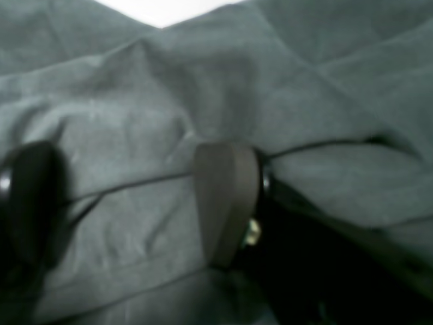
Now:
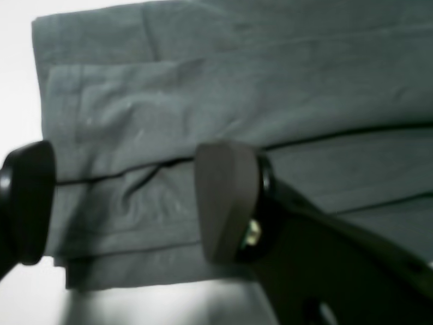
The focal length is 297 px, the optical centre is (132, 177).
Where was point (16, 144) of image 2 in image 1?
out of view
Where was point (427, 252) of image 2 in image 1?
hidden
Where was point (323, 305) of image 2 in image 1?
on the gripper
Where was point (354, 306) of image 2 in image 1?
on the gripper
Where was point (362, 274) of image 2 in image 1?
on the gripper
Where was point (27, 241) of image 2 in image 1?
on the gripper
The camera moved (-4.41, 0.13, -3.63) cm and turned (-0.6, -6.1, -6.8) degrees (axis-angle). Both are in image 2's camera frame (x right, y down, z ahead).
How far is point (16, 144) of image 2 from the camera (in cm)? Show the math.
Same point in image 1: out of view, so can't triangulate
Depth ~ 17.1 cm
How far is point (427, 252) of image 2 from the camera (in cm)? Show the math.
Same point in image 1: hidden, so can't triangulate
Depth ~ 12.6 cm
